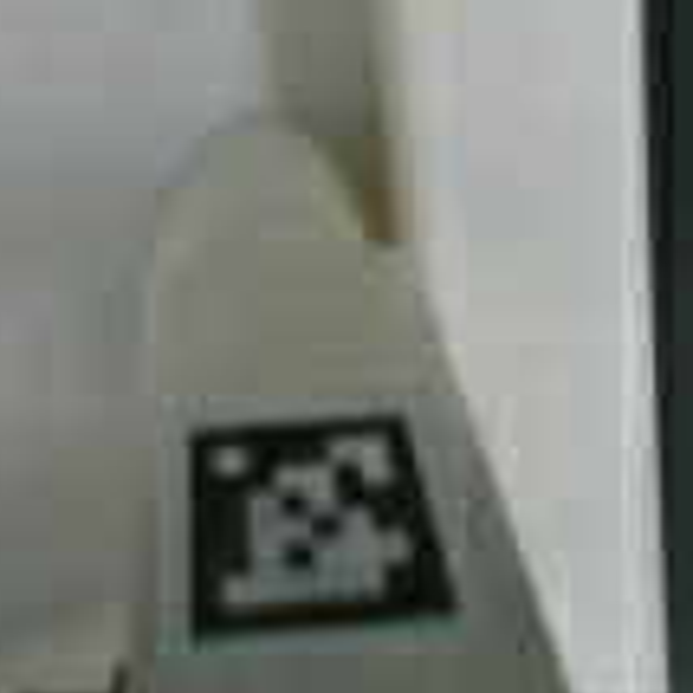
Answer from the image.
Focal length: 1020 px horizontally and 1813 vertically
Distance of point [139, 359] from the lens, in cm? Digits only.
14.3
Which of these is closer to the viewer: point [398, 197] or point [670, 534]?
point [398, 197]
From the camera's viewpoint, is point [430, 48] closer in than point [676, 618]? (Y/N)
Y
